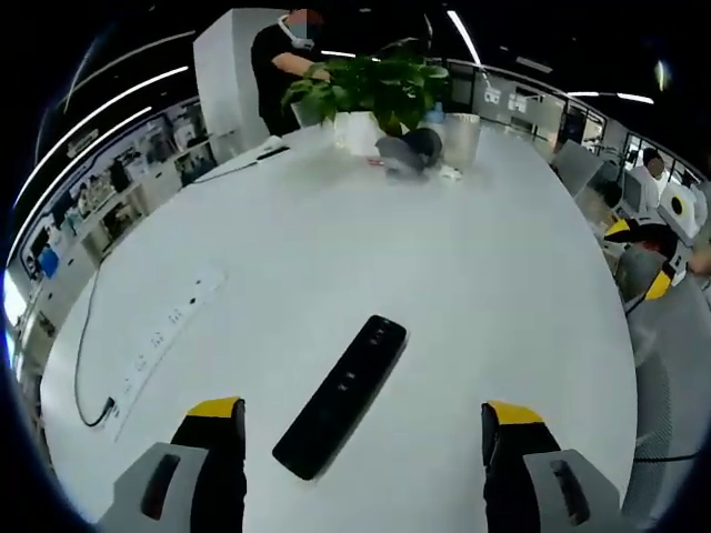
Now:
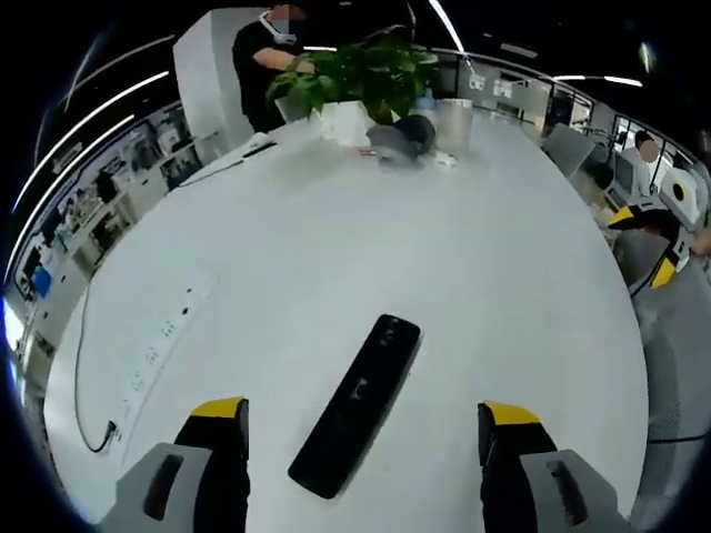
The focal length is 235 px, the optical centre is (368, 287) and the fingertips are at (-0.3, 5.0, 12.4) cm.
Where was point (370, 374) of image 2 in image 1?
[357, 369]
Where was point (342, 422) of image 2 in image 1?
[325, 410]
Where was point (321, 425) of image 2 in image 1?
[307, 411]
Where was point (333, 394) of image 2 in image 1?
[321, 384]
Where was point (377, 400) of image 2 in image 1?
[361, 392]
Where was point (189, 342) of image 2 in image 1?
[195, 332]
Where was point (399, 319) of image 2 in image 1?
[389, 320]
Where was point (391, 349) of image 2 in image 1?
[379, 347]
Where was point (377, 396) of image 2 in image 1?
[361, 390]
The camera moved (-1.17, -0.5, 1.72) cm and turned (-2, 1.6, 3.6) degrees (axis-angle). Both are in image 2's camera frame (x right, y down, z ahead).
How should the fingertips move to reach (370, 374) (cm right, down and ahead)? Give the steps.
Same point in image 1: (357, 369)
Lens distortion: small
With the camera's turn undone = (357, 369) rotated by (2, -1.6, -3.6) degrees = (355, 361)
Disparity in x = 355 - 370 = -15 px
Pixels from centre = 355 - 368 = -13 px
Depth = (focal length · move right - pixels from centre · move ahead) / disparity = (235 · (-1.17) - (-13) · 1.72) / (-15) = (-274.95 - (-22.36)) / (-15) = -252.59 / (-15) = 16.8 cm
Right of the camera ≈ 0.2 cm
Down from the camera ≈ 6.6 cm
From the fingertips = (right, down, depth) - fingertips = (0.2, 6.6, 16.8) - (-0.3, 5.0, 12.4) = (0.5, 1.6, 4.4) cm
Between the fingers? no
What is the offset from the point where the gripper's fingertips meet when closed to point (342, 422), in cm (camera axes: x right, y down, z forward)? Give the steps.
Same point in image 1: (325, 410)
Lens distortion: too large to triangulate
Depth by eye ≈ 14.4 cm
Right of the camera ≈ -1.8 cm
Down from the camera ≈ 9.4 cm
From the fingertips = (right, down, depth) - fingertips = (-1.8, 9.4, 14.4) - (-0.3, 5.0, 12.4) = (-1.5, 4.4, 2.0) cm
Between the fingers? no
